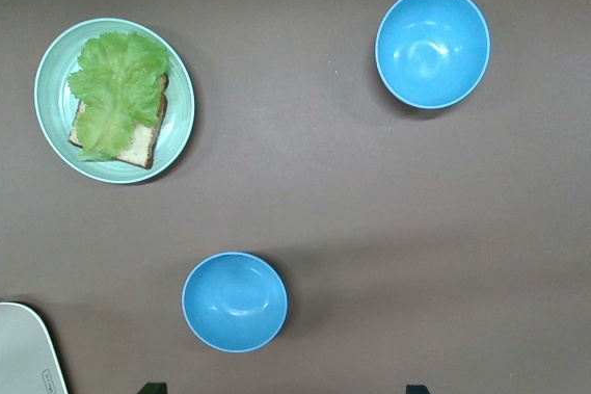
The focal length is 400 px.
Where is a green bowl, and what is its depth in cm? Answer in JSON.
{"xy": [55, 102], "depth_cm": 51.2}
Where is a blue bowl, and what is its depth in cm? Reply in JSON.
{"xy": [433, 38], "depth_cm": 50.1}
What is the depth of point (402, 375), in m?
0.590
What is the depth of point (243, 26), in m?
0.511
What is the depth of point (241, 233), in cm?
55.5
